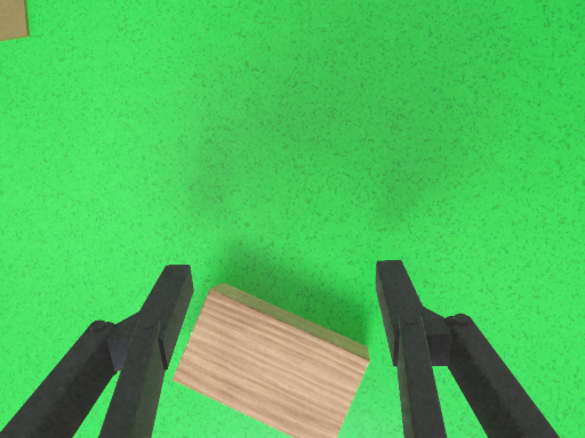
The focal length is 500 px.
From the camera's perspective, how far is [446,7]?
212 mm

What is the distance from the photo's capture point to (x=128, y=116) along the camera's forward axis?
0.744 feet

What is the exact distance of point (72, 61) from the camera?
9.06 inches

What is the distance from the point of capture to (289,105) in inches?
8.61

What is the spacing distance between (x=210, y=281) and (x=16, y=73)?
0.435 feet

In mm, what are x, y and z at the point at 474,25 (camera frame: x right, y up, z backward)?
(76, 81, -211)

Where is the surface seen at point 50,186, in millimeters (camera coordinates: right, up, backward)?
(-111, 15, -230)

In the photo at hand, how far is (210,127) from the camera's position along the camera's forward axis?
8.76 inches

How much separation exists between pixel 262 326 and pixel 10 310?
0.12 metres

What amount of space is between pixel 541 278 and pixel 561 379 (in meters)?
0.04

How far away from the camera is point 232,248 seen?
22.0 cm

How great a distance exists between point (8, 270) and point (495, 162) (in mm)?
221

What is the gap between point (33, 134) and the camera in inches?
9.12

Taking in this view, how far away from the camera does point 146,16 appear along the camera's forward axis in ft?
0.74

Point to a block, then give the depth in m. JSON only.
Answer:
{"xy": [272, 364], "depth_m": 0.194}
